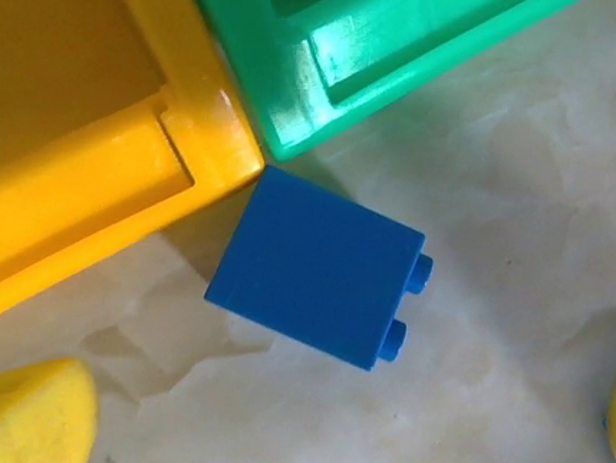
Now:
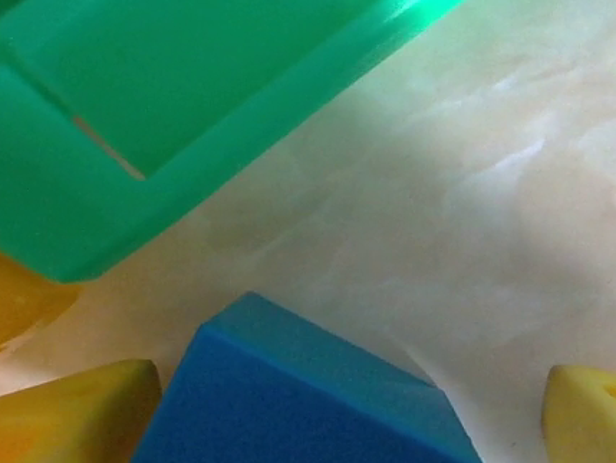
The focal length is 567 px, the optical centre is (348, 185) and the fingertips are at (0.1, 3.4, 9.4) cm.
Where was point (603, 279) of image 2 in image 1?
[541, 192]
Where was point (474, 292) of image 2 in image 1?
[465, 192]
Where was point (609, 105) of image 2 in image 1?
[547, 92]
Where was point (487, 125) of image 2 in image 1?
[476, 96]
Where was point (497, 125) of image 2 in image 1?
[482, 96]
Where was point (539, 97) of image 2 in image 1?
[507, 82]
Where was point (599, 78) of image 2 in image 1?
[543, 76]
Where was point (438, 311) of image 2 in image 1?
[443, 201]
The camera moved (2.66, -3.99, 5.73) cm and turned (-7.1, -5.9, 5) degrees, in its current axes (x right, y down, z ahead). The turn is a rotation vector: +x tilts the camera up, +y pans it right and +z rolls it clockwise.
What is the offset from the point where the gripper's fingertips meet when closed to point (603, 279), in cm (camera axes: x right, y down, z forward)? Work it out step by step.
Match in image 1: (541, 192)
Lens distortion: small
Corrected for the turn = (541, 192) rotated by (7.1, 5.9, -5) degrees = (607, 100)
Disparity in y = 100 − 279 = -179 px
Pixels from centre = 100 − 185 = -85 px
Depth = (focal length × move down − pixels from centre × move ahead) ÷ disparity = (567 × (-3.99) − (-85) × 5.73) ÷ (-179) = (-2262.33 − (-487.05)) ÷ (-179) = -1775.28 ÷ (-179) = 9.9 cm
Right of the camera = (x − centre x) × depth ÷ focal length = (603 − 348) × 9.9 ÷ 567 = 4.5 cm
Down from the camera = (y − centre y) × depth ÷ focal length = (279 − 185) × 9.9 ÷ 567 = 1.6 cm
From the fingertips = (right, down, depth) − fingertips = (4.5, 1.6, 9.9) − (0.1, 3.4, 9.4) = (4.4, -1.8, 0.5) cm
Between the fingers? maybe
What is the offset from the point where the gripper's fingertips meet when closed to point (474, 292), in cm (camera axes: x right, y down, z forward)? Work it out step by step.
Match in image 1: (465, 192)
Lens distortion: small
Corrected for the turn = (465, 192) rotated by (7.1, 5.9, -5) degrees = (526, 107)
Disparity in y = 107 − 292 = -185 px
Pixels from centre = 107 − 185 = -78 px
Depth = (focal length × move down − pixels from centre × move ahead) ÷ disparity = (567 × (-3.99) − (-78) × 5.73) ÷ (-185) = (-2262.33 − (-446.94)) ÷ (-185) = -1815.39 ÷ (-185) = 9.8 cm
Right of the camera = (x − centre x) × depth ÷ focal length = (474 − 348) × 9.8 ÷ 567 = 2.2 cm
Down from the camera = (y − centre y) × depth ÷ focal length = (292 − 185) × 9.8 ÷ 567 = 1.8 cm
From the fingertips = (right, down, depth) − fingertips = (2.2, 1.8, 9.8) − (0.1, 3.4, 9.4) = (2.1, -1.6, 0.4) cm
Between the fingers? maybe
